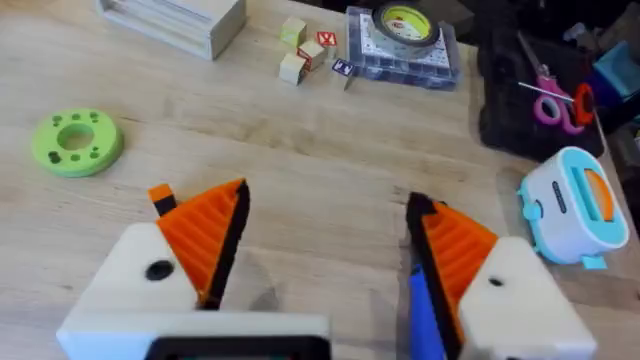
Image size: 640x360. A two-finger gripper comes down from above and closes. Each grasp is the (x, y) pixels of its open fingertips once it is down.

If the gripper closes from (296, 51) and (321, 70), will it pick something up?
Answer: Yes

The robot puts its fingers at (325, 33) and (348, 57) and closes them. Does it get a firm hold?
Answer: No

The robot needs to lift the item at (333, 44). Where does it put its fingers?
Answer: [[296, 46], [325, 73]]

